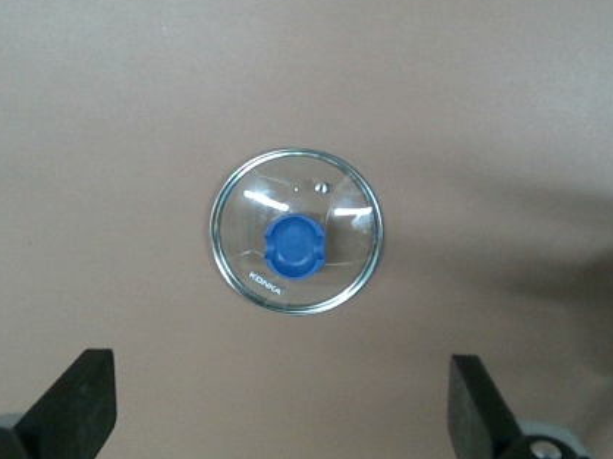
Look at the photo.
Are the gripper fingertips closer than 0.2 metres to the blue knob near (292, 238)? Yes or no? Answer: no
